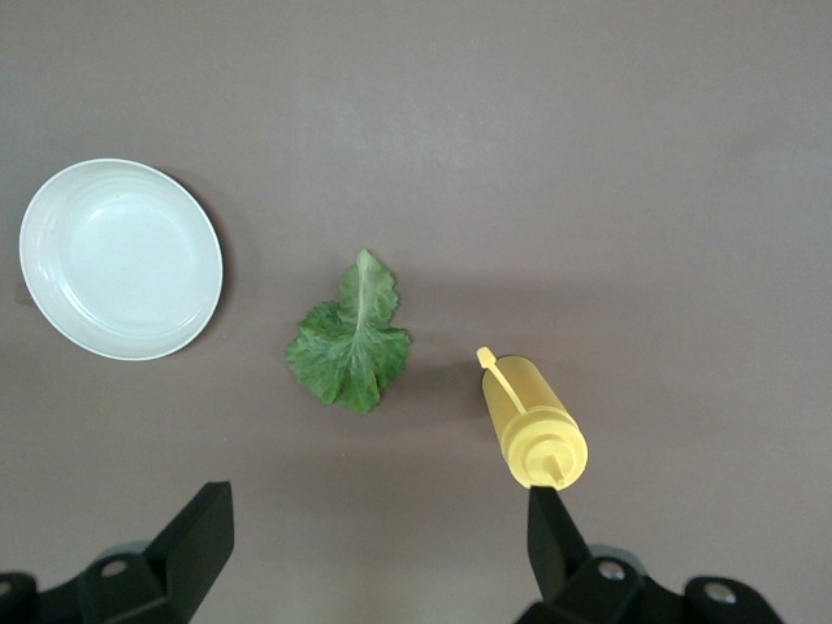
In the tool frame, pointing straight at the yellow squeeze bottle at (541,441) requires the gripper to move down.
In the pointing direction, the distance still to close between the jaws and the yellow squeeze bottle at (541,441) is 200 mm.
